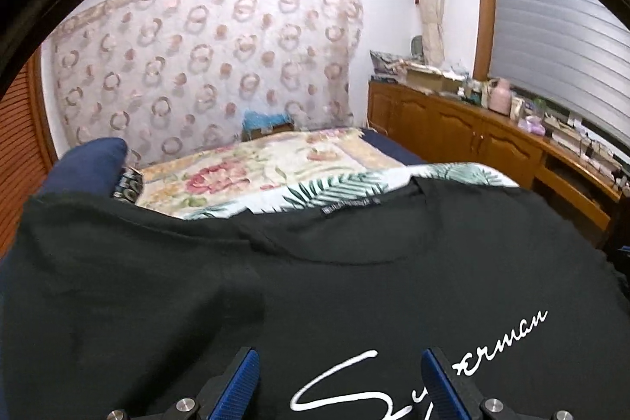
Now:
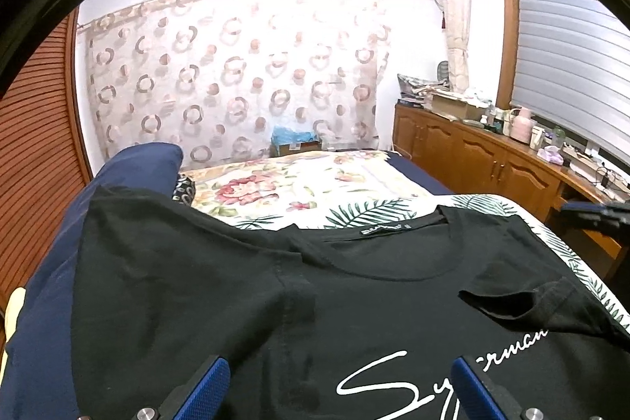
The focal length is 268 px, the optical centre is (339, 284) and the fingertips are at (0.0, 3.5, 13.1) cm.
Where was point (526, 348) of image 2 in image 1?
[522, 337]
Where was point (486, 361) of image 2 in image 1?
[476, 358]
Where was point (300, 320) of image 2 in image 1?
[245, 322]
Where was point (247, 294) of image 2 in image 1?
[183, 295]
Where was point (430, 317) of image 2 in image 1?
[403, 307]
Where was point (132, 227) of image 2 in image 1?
[59, 235]
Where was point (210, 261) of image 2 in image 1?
[145, 260]
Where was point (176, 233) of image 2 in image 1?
[108, 234]
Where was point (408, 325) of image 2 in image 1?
[376, 319]
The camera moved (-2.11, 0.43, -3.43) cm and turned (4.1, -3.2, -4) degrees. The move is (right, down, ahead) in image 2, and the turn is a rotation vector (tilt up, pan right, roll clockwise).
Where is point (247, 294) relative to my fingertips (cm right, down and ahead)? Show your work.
In image 1: (183, 295)
Lens distortion: too large to triangulate
Depth ≈ 17.4 cm
Right of the camera ≈ -6.2 cm
Down from the camera ≈ 0.7 cm
From the fingertips = (right, down, depth) - fingertips = (-6.2, 0.7, 17.4) - (0.0, 3.5, 13.1) = (-6.2, -2.8, 4.3) cm
Is that point where the fingertips would close? no
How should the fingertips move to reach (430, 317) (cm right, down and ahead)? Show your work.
In image 1: (403, 307)
Lens distortion: too large to triangulate
Depth ≈ 20.4 cm
Right of the camera ≈ 7.3 cm
Down from the camera ≈ 2.7 cm
From the fingertips = (right, down, depth) - fingertips = (7.3, 2.7, 20.4) - (0.0, 3.5, 13.1) = (7.3, -0.8, 7.3) cm
Is that point where the fingertips would close? no
